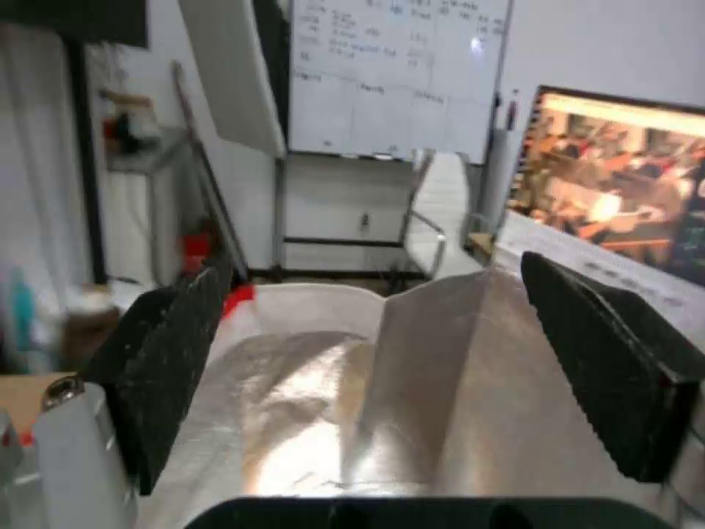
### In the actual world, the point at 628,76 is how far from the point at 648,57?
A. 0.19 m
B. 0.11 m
A. 0.19 m

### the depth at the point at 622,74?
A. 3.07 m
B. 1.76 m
A. 3.07 m

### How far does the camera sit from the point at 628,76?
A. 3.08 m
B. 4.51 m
A. 3.08 m

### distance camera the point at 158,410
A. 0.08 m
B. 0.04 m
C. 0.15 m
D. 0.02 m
A. 0.08 m

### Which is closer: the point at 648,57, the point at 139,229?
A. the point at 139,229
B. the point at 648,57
A. the point at 139,229

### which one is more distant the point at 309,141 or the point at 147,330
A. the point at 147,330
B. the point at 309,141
B. the point at 309,141

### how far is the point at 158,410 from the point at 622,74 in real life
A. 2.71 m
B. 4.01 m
B. 4.01 m

